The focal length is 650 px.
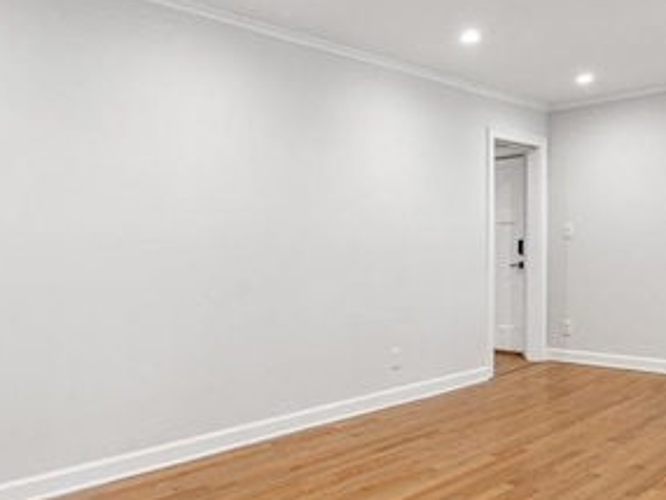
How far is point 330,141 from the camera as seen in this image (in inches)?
172

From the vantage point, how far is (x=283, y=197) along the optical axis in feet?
13.4

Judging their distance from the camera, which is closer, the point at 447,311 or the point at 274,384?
the point at 274,384

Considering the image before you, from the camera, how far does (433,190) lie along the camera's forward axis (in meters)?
5.04

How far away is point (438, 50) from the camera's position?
4524 mm

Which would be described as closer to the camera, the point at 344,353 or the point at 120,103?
the point at 120,103

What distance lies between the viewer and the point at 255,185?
12.9ft

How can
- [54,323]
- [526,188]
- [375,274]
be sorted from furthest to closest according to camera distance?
1. [526,188]
2. [375,274]
3. [54,323]

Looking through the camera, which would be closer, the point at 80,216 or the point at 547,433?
the point at 80,216

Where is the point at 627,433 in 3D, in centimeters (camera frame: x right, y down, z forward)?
(179, 111, 378)

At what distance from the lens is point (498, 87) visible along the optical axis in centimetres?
557

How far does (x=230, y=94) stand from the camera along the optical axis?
12.6 ft

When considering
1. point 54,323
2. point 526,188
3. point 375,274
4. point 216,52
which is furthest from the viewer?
point 526,188

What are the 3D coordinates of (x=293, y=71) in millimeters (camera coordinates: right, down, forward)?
(-236, -1128, 4171)

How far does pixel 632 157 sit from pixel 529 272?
56.6 inches

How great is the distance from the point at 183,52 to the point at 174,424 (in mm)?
2015

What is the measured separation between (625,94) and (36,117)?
4.86 metres

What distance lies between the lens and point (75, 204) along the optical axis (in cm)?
324

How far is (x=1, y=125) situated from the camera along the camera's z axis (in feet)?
9.98

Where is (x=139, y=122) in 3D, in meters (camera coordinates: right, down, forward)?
(-0.99, -0.65, 3.46)

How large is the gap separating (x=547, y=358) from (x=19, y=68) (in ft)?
16.8

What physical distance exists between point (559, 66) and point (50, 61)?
3.55m

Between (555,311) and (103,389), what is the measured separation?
14.5 ft
